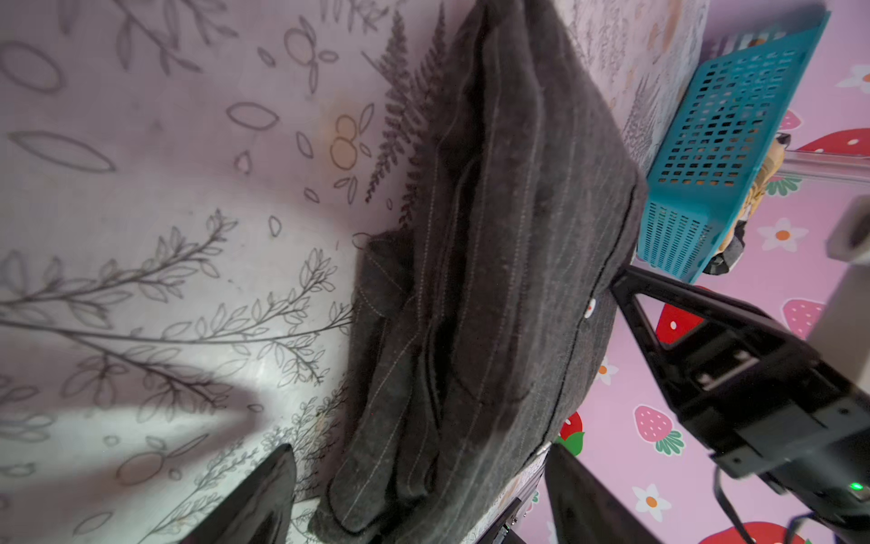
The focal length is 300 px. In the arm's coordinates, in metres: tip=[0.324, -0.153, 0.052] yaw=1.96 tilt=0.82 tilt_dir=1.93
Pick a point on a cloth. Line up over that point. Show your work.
Cloth: at (478, 350)
Spot straight below the gripper: (384, 425)
Gap right in the image ~ 0.018 m
Gap up in the image ~ 0.031 m
Image right, in the arm's axes = (cos(yaw), sin(yaw)) = (cos(1.96), sin(1.96)) = (-0.379, 0.925)
Image up, in the arm's axes = (-sin(yaw), cos(yaw)) = (-0.925, -0.379)
Move = gap right * image right + gap up * image up = 0.018 * (-0.379, 0.925) + 0.031 * (-0.925, -0.379) = (-0.035, 0.005) m
New position = tip + move = (0.324, -0.153) + (-0.035, 0.005) = (0.289, -0.148) m
Distance to move = sqrt((-0.035)**2 + 0.005**2) = 0.035 m
Lined up already (within 0.02 m)? 0.035 >= 0.02, so no
